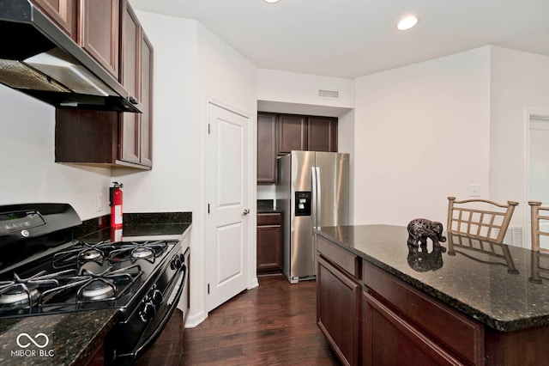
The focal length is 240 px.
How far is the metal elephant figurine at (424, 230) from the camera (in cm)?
129.5
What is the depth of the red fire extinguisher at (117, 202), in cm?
195.5
